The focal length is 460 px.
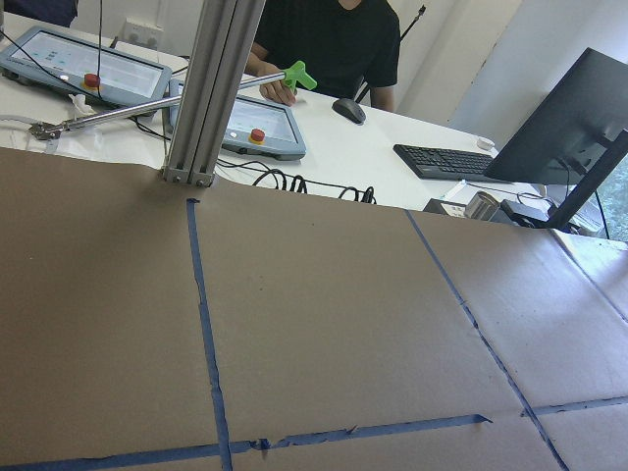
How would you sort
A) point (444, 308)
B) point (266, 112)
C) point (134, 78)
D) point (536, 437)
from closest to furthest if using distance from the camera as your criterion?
point (536, 437) < point (444, 308) < point (134, 78) < point (266, 112)

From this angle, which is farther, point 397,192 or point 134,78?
point 397,192

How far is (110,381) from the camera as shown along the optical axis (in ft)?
1.32

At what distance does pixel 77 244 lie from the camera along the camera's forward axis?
0.50 m

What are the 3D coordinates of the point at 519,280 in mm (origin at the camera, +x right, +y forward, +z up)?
(365, 813, -75)

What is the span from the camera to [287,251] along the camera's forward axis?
62.7 cm

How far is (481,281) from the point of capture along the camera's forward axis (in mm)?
761

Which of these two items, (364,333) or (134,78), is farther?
(134,78)

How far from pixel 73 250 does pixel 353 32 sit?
47.50 inches

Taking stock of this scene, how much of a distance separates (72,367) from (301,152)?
717 millimetres

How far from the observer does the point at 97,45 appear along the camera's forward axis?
101.5 centimetres

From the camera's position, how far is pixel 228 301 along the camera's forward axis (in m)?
0.52

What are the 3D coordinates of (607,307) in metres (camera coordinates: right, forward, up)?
(0.558, 0.865, -0.132)

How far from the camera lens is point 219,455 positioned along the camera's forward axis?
15.36 inches

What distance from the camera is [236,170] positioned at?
906 millimetres

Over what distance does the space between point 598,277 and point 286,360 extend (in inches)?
30.46

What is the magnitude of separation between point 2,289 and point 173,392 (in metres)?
0.19

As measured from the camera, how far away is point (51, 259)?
47.3cm

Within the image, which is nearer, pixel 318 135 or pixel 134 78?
pixel 134 78

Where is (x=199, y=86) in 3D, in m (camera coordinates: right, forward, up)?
(-0.138, 0.549, 0.182)

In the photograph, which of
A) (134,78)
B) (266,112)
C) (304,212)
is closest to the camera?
(304,212)

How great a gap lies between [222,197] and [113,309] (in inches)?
9.83

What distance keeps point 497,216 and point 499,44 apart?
1378mm
